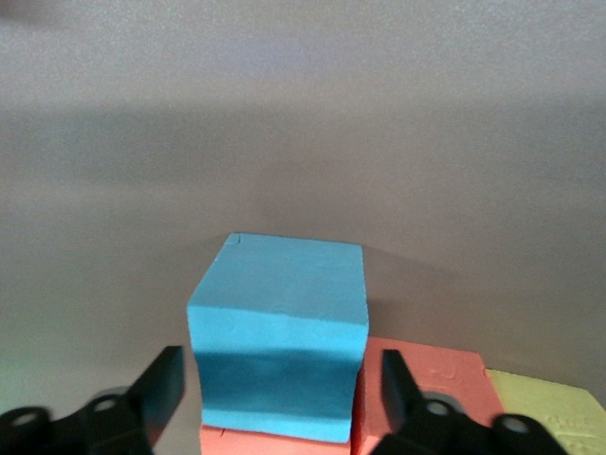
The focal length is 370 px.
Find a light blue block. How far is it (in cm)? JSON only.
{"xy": [278, 310], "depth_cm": 12.2}
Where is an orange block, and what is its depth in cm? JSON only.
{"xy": [455, 373], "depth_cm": 17.4}
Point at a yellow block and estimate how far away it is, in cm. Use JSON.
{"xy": [566, 409], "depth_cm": 17.6}
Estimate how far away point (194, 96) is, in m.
0.148
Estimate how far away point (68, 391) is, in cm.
23.4
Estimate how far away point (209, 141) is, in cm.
15.6
